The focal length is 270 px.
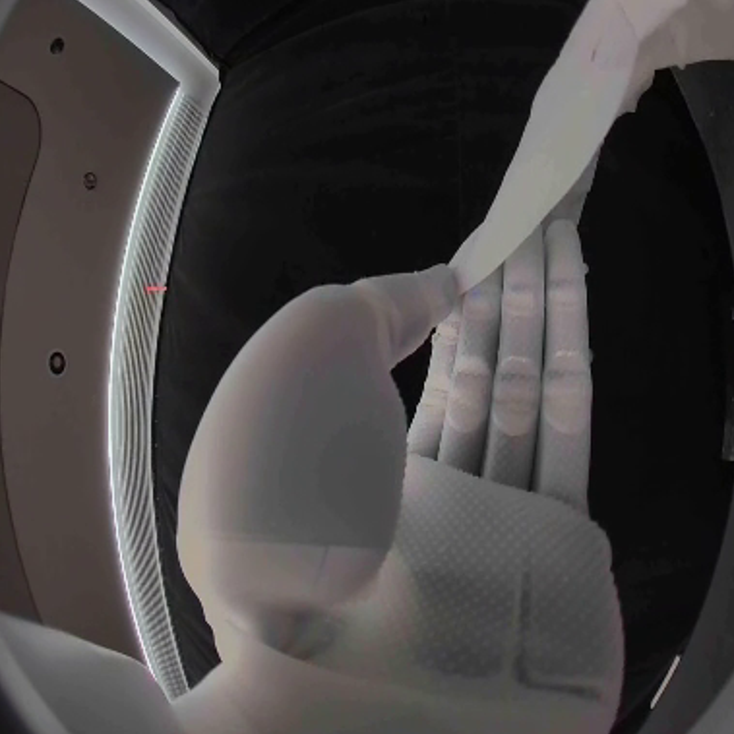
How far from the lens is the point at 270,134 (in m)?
0.79

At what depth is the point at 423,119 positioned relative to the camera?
555 millimetres

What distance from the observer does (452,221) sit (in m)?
0.54

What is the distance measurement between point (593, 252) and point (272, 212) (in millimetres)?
906

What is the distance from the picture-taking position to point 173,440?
1012mm

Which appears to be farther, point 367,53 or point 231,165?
point 231,165

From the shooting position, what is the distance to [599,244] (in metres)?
0.40

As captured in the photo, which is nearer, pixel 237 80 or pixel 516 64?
pixel 516 64

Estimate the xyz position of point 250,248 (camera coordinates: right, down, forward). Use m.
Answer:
(-0.400, -0.314, 0.809)

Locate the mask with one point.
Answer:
(564, 122)

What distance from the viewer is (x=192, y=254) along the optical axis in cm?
97.9

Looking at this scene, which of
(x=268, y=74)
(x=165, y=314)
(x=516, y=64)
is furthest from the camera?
(x=165, y=314)

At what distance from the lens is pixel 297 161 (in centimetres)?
72.8

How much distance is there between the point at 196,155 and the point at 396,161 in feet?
3.82

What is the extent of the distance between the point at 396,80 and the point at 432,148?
0.25 meters

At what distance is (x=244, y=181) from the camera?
0.84 metres

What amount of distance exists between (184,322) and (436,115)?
1.13m

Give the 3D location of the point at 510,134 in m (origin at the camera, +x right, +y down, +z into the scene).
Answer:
(0.342, -0.442, 0.467)
